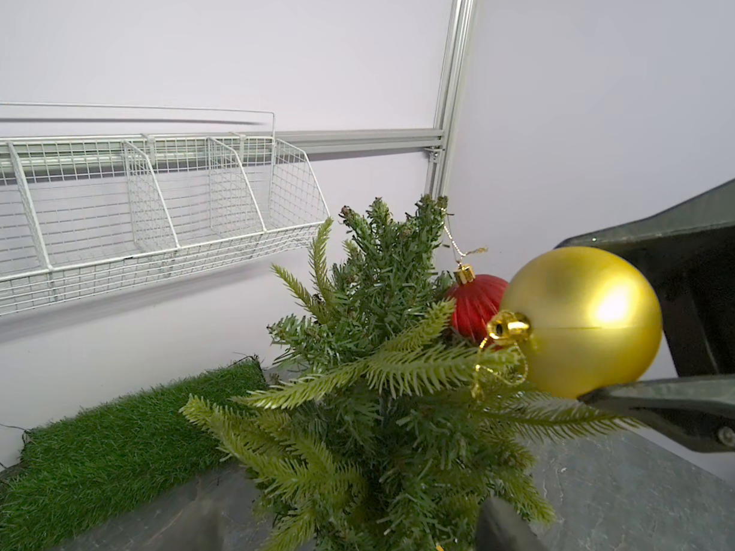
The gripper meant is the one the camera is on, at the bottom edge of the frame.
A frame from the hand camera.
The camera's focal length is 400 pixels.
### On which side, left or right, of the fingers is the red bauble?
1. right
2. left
1

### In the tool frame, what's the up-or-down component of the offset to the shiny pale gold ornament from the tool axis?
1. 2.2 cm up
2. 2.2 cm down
1

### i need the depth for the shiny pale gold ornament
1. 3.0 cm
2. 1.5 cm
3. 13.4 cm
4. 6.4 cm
3

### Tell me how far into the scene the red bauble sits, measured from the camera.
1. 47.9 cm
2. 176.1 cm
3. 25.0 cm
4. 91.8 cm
3

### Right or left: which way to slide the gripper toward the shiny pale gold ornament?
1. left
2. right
2

